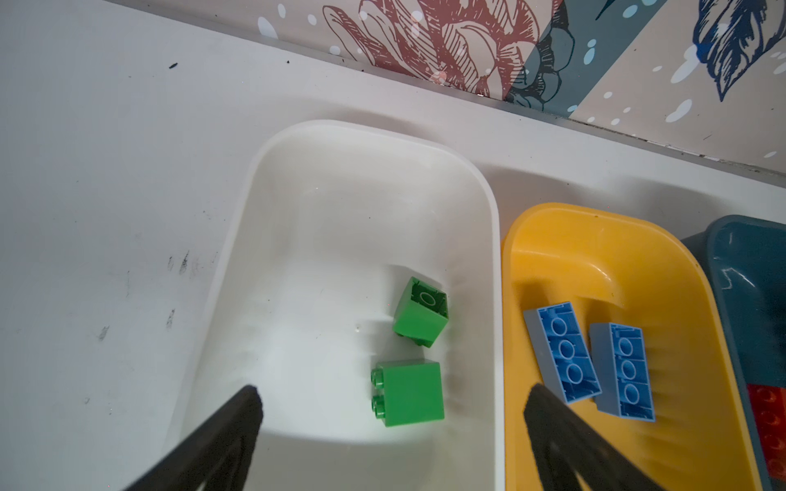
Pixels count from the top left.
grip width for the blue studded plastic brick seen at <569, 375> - 3.9 centimetres.
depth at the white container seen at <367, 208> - 23.9 centimetres.
